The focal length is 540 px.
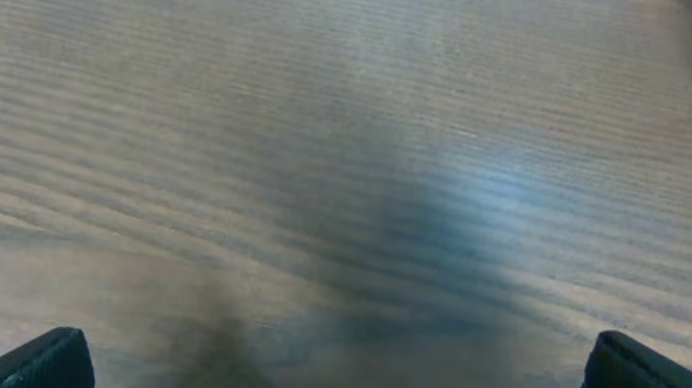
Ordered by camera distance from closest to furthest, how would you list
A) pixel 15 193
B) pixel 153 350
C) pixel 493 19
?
pixel 153 350 < pixel 15 193 < pixel 493 19

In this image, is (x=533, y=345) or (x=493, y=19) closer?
(x=533, y=345)

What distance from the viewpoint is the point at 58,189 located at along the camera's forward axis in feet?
0.669

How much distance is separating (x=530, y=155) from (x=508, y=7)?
86mm

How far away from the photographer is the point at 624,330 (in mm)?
193

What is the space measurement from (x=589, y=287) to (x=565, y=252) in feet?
0.049

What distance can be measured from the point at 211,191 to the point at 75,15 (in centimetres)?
11.8

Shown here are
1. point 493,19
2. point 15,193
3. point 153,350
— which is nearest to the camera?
point 153,350

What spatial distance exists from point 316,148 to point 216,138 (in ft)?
0.134

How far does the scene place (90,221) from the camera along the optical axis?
199 mm

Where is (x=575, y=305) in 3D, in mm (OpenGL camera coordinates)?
(82, -40, -196)

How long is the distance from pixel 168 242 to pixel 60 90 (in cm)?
8.9

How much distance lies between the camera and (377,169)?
0.217 metres

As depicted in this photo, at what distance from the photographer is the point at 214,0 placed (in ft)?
0.834

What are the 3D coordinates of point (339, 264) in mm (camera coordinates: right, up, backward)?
(-3, -25, -197)

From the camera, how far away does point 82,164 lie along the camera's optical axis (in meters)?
0.209

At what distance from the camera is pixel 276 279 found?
193 millimetres

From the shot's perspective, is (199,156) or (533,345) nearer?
(533,345)

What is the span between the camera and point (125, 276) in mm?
190

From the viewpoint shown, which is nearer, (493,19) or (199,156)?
(199,156)

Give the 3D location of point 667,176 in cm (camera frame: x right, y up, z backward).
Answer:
(13.3, 0.7, -22.4)

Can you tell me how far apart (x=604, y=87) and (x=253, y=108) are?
0.159 metres

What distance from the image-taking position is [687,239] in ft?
0.693
